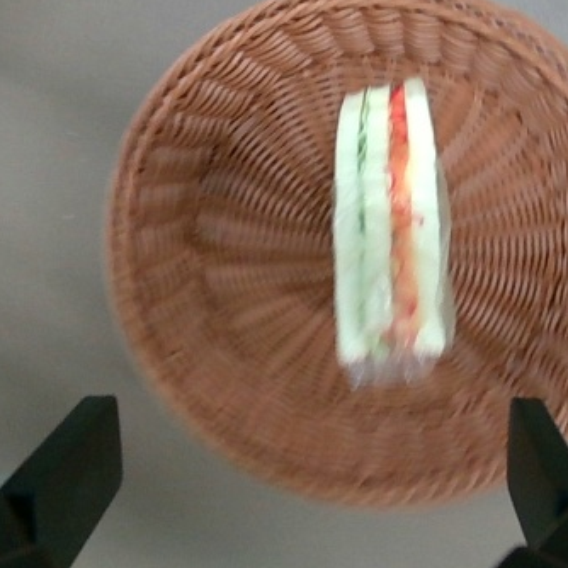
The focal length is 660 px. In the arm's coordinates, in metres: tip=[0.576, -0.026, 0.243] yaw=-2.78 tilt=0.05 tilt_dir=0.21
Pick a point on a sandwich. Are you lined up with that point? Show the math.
Sandwich: at (391, 232)
Where the gripper would land: (355, 265)
Gap right in the image ≈ 0.017 m
Gap up in the image ≈ 0.013 m
Image right, in the arm's axes = (cos(yaw), sin(yaw)) = (cos(-2.78), sin(-2.78)) = (-0.935, -0.354)
Image up, in the arm's axes = (-sin(yaw), cos(yaw)) = (0.354, -0.935)
Move = gap right · image right + gap up · image up = 0.017 · (-0.935, -0.354) + 0.013 · (0.354, -0.935) = (-0.011, -0.018) m
Target = tip + move = (0.576, -0.026) + (-0.011, -0.018) = (0.565, -0.044) m
Length of the move = √((-0.011)² + (-0.018)²) = 0.021 m
Lined up (within 0.02 m)? 0.021 ≥ 0.02, so no
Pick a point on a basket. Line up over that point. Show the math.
Basket: at (193, 288)
Where the gripper would land: (355, 265)
Gap right in the image ≈ -0.104 m
Gap up in the image ≈ -0.039 m
Image right, in the arm's axes = (cos(yaw), sin(yaw)) = (cos(-2.78), sin(-2.78)) = (-0.935, -0.354)
Image up, in the arm's axes = (-sin(yaw), cos(yaw)) = (0.354, -0.935)
Move = gap right · image right + gap up · image up = -0.104 · (-0.935, -0.354) + (-0.039) · (0.354, -0.935) = (0.083, 0.073) m
Target = tip + move = (0.576, -0.026) + (0.083, 0.073) = (0.659, 0.047) m
Length of the move = √(0.083² + 0.073²) = 0.111 m
Lined up before moving (within 0.02 m)? 0.111 ≥ 0.02, so no
